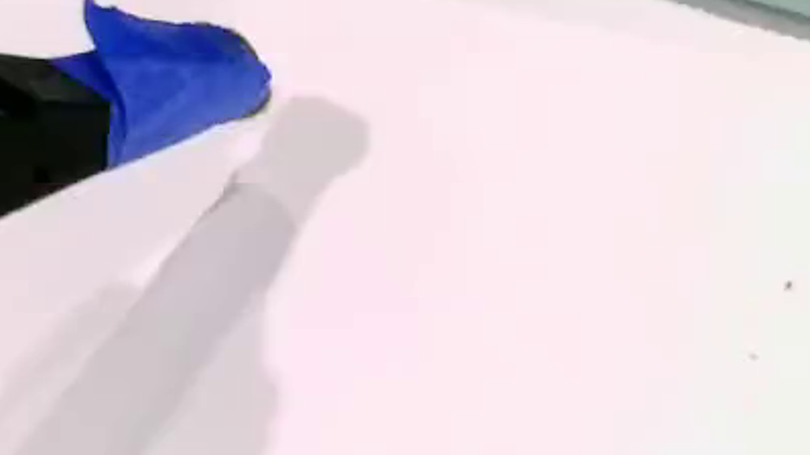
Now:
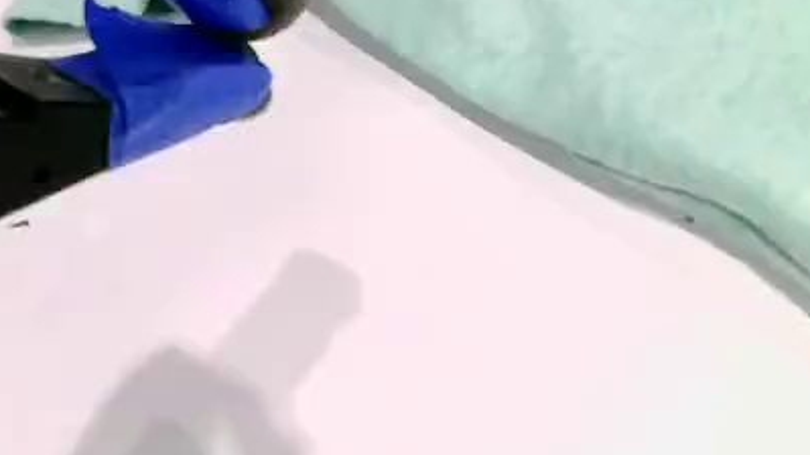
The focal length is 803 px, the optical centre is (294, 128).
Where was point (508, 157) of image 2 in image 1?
out of view
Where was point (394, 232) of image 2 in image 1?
[295, 62]
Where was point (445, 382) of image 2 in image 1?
[368, 178]
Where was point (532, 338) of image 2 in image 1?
[453, 111]
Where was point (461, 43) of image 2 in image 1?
out of view
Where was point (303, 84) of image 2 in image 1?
out of view
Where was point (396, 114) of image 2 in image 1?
out of view
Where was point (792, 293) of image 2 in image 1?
out of view
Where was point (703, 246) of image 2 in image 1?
out of view
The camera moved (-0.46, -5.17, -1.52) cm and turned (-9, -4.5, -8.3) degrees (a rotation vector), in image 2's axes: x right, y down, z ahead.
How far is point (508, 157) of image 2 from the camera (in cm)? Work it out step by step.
In image 1: out of view, so can't triangulate
Estimated depth ≈ 14.9 cm
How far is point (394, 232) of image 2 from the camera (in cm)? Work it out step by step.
In image 1: (295, 62)
Lens distortion: small
Corrected for the turn = (295, 62) rotated by (9, 4.5, 8.3) degrees = (378, -62)
Disparity in y = -62 − 232 = -294 px
Pixels from centre = -62 − 128 = -190 px
Depth = (focal length × move down − pixels from centre × move ahead) / disparity = (803 × (-5.17) − (-190) × (-1.52)) / (-294) = (-4151.51 − 288.8) / (-294) = -4440.31 / (-294) = 15.1 cm
